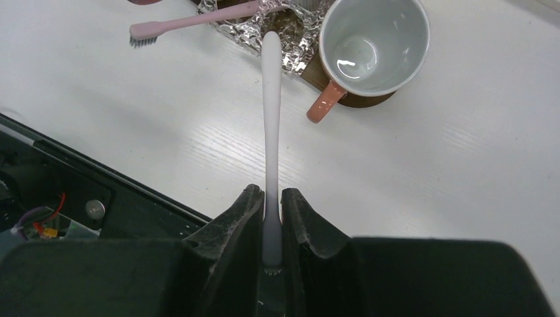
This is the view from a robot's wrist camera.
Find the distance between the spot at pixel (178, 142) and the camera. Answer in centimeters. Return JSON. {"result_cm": 38.0}
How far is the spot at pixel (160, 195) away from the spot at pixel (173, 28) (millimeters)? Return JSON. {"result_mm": 254}
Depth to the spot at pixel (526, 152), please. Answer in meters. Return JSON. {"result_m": 0.334}
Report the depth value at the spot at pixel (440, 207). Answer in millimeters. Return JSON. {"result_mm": 357}
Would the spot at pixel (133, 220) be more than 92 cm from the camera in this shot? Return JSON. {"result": false}
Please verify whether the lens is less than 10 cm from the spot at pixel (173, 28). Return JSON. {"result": false}
